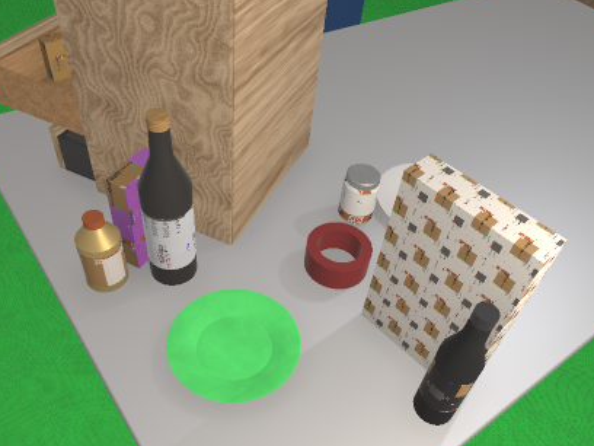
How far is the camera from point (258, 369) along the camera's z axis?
0.802 meters

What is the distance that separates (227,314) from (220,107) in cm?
31.5

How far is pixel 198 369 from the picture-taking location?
790 millimetres

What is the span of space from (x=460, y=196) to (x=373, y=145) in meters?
0.590

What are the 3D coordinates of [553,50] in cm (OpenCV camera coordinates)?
(76.7, -51.4, 165.2)

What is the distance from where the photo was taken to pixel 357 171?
3.274ft

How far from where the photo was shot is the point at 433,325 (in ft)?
2.531

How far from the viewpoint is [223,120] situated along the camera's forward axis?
0.800 m

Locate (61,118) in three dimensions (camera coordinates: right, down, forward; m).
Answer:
(-0.405, -0.179, 0.974)

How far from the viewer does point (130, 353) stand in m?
0.807

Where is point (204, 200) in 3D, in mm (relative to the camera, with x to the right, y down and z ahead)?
(-154, -37, 929)

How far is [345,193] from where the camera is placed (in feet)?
3.296

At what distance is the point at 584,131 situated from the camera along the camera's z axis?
135.0 centimetres

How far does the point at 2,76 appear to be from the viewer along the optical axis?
97.0cm

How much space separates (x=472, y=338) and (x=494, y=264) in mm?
92

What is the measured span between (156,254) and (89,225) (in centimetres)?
10.7
